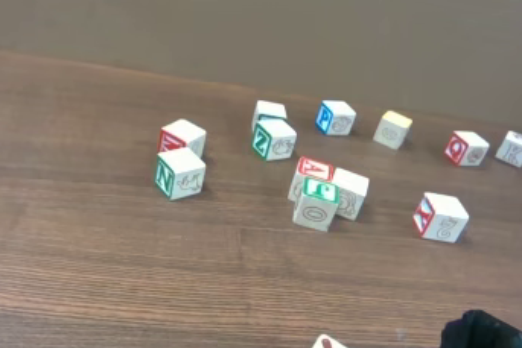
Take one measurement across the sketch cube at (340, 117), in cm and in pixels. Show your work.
Actual size ≈ 4.2 cm
Opposite edges: (317, 117), (355, 117)
Size in pixels = 355 − 317 = 38 px
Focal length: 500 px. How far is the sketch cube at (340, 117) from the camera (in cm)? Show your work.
Distance = focal length × actual size ÷ size in pixels = 500 × 4.2 ÷ 38 = 55.3 cm
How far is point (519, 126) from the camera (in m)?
0.692
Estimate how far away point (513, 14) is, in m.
0.604
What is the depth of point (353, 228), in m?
0.420
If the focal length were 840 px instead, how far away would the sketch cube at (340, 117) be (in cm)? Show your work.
Distance = focal length × actual size ÷ size in pixels = 840 × 4.2 ÷ 38 = 92.8 cm
